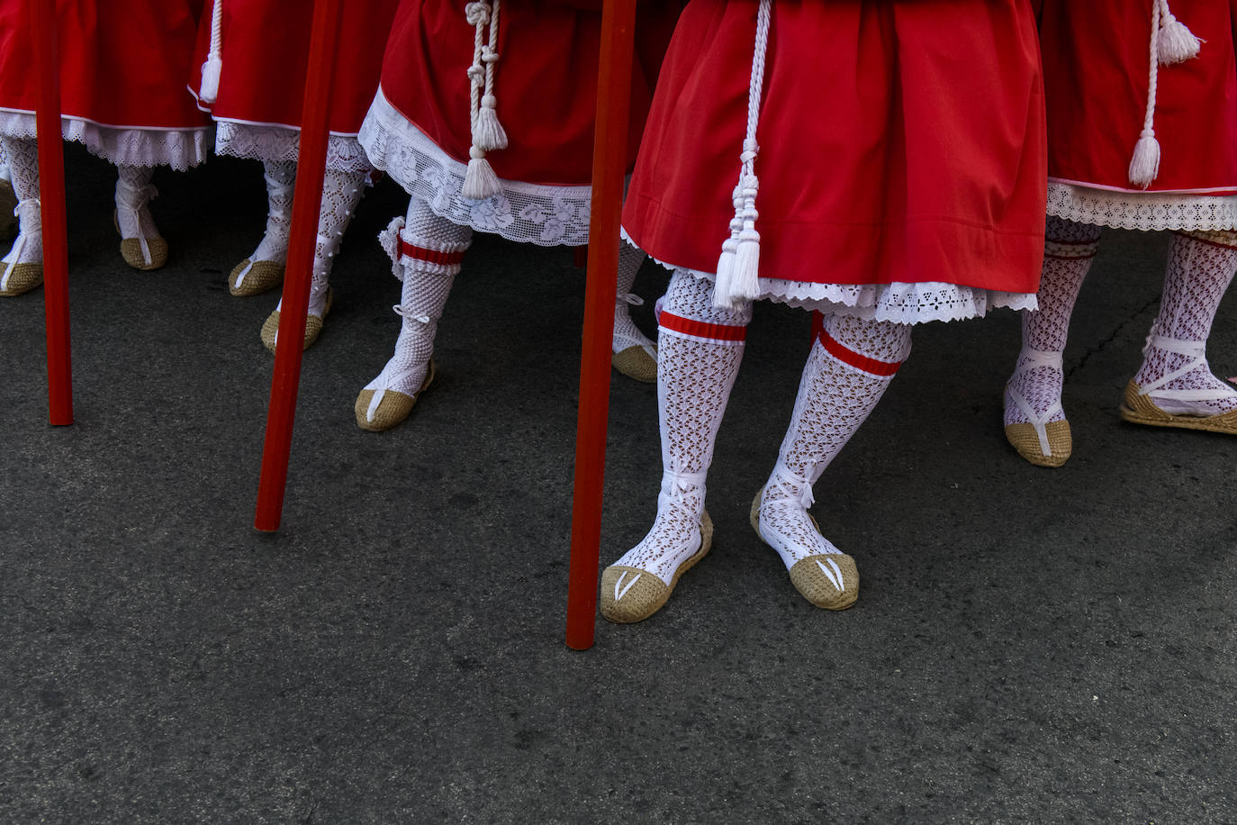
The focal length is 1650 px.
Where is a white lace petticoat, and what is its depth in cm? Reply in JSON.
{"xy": [882, 295], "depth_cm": 213.2}
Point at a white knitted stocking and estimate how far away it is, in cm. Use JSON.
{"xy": [690, 416], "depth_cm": 235.4}
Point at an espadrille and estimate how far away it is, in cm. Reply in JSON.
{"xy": [817, 570], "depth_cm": 243.4}
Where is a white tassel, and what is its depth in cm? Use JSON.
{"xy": [747, 266], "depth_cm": 205.4}
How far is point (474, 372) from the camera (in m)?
3.07
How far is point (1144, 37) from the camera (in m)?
2.41
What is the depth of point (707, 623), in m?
2.37
